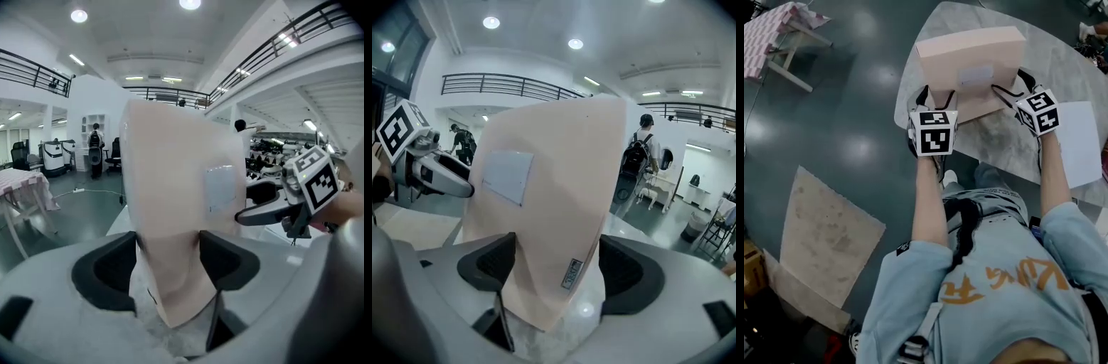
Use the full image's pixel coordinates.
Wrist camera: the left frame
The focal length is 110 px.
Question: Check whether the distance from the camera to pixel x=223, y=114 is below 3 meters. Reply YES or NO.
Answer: NO

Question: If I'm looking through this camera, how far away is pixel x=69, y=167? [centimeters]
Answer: 233.1 centimeters

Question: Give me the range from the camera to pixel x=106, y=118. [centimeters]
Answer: 253.8 centimeters

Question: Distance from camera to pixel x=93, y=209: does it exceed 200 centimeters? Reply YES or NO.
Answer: NO

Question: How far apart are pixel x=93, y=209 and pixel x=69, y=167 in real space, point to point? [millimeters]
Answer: 2626 millimeters

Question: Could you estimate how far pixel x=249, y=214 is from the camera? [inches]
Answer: 6.3 inches

